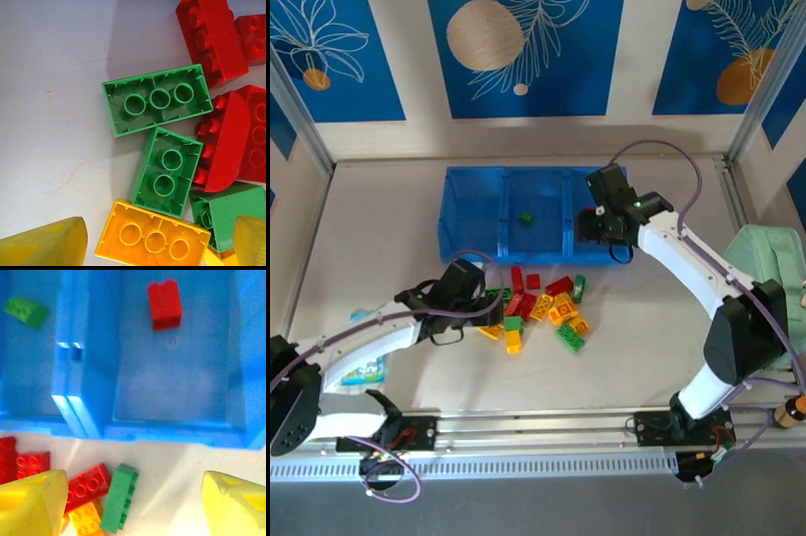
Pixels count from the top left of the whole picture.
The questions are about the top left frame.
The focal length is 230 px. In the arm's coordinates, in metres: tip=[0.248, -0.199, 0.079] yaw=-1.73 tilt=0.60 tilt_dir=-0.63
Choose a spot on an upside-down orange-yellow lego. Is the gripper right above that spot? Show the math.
Upside-down orange-yellow lego: pixel (153, 240)
Where the gripper would land: (139, 209)
Gap right in the picture ≈ 0.008 m
Gap up in the picture ≈ -0.019 m
Picture right, in the arm's axes = (cos(yaw), sin(yaw)) = (cos(-1.73), sin(-1.73)) = (-0.159, -0.987)
Picture up, in the arm's axes = (-sin(yaw), cos(yaw)) = (0.987, -0.159)
Move = gap right × picture right + gap up × picture up = 0.008 × (-0.159, -0.987) + (-0.019) × (0.987, -0.159) = (-0.020, -0.005) m
Goal = tip + move = (0.248, -0.199) + (-0.020, -0.005) = (0.228, -0.204) m
Distance to move = √((-0.020)² + (-0.005)²) = 0.021 m
Lined up (within 0.02 m)? 0.021 ≥ 0.02, so no
